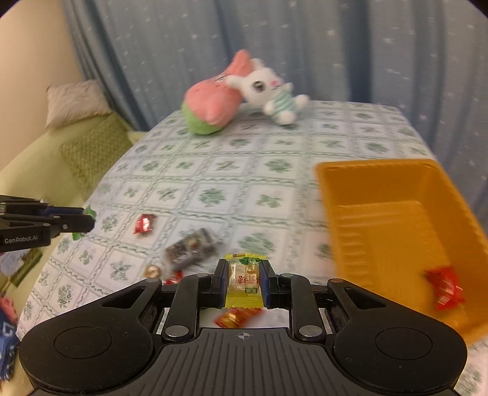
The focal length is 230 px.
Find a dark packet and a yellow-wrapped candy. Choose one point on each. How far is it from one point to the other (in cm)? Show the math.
Dark packet: pixel (192, 248), depth ≈ 29.8 cm
Yellow-wrapped candy: pixel (244, 282), depth ≈ 12.2 cm
Offset across the image ≈ 6.9 cm
Depth offset = 29.8 − 12.2 = 17.6 cm
Total distance = √(offset across the image² + depth offset²) = √(6.9² + 17.6²) = 18.9 cm
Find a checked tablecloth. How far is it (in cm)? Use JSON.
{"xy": [274, 146], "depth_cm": 46.3}
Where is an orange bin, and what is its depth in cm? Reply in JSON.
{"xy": [393, 182], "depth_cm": 28.9}
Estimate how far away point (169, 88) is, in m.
0.997
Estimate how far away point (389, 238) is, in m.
0.263
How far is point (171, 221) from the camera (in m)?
0.371
